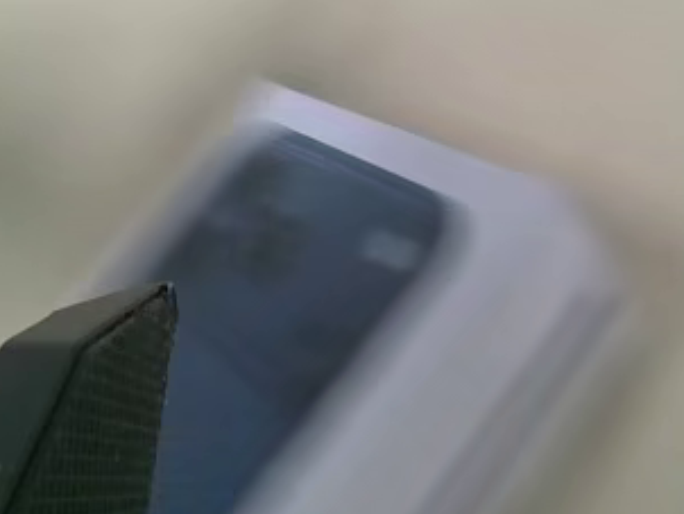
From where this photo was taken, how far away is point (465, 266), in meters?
0.15 m.

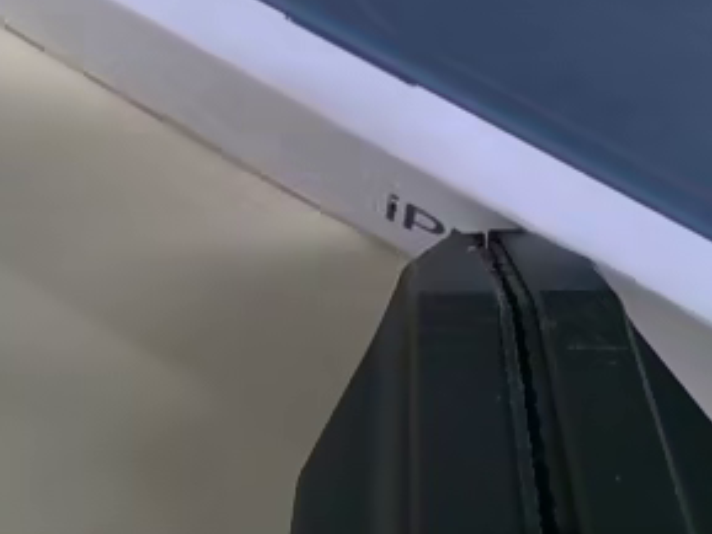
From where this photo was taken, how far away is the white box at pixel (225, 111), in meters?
0.11 m.

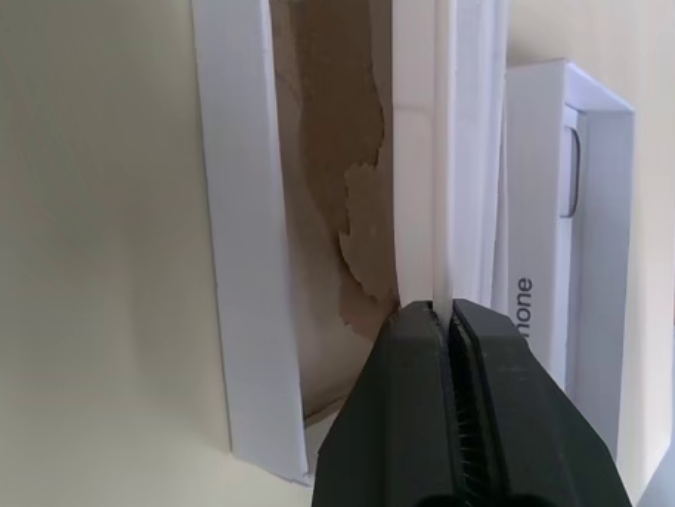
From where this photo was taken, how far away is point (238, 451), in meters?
0.12 m.

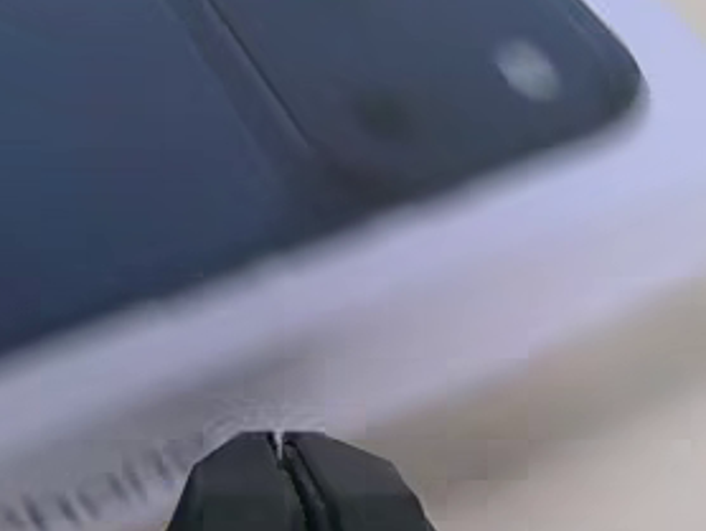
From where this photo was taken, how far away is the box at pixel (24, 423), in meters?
0.08 m.

